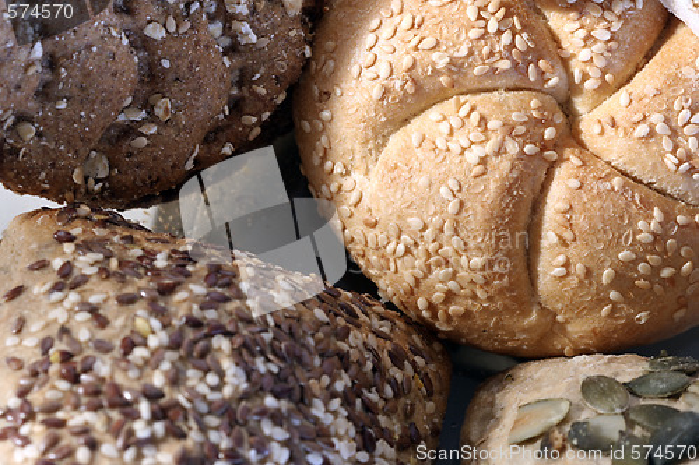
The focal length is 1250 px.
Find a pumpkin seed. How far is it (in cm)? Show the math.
Position in the image: (659, 384)
Opposite edges: (628, 387), (691, 380)
Apparent size = √((691 - 628)² + (387 - 380)²) = 63 px
True size ≈ 1.3 cm
Distance from the camera = focal length × true size / apparent size = 1250 × 1.3 / 63 = 25.8 cm
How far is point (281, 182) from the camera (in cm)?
30.8
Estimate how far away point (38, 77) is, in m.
0.24
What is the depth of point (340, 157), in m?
0.28
